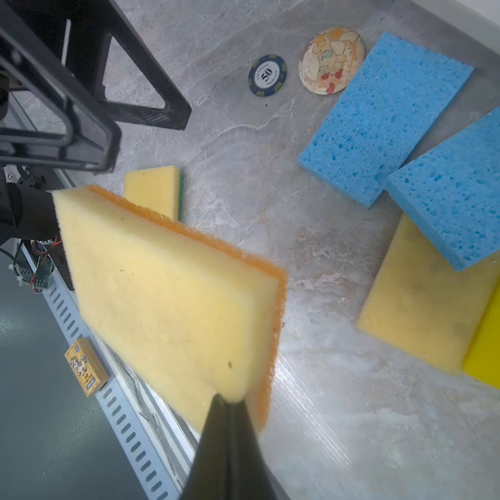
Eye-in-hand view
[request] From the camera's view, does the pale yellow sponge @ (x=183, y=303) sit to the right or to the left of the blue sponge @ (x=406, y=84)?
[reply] left
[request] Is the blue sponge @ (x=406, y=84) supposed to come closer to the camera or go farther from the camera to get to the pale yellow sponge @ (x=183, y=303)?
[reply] closer
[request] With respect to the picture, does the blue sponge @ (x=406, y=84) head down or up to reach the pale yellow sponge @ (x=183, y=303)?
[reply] down
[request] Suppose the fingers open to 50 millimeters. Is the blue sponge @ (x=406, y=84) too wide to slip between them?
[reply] yes
